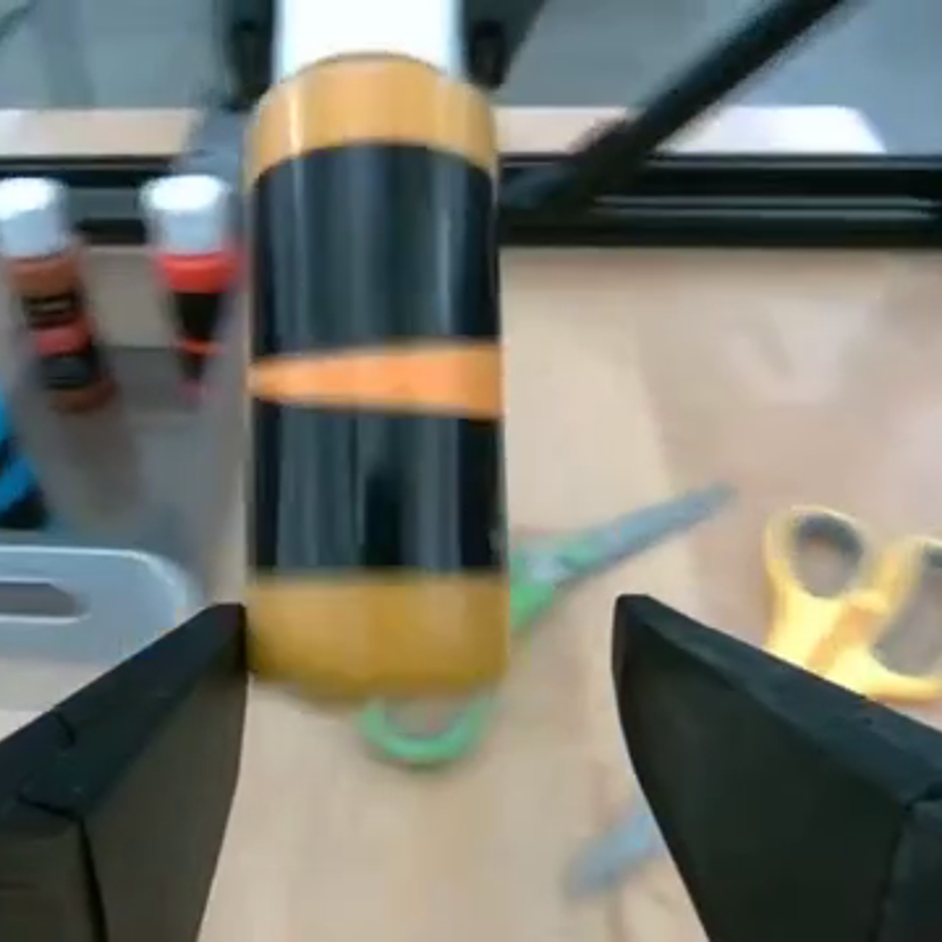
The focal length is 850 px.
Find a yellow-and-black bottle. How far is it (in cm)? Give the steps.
Position in the image: (370, 393)
Opposite edges: (249, 349), (498, 349)
Span in the image = 498 − 249 = 249 px
True span ≈ 3.1 cm
Distance from the camera = focal length × true span / span in the image = 850 × 3.1 / 249 = 10.6 cm
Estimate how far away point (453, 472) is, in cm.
10.1
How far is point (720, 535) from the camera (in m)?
0.313
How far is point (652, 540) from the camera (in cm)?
31.3
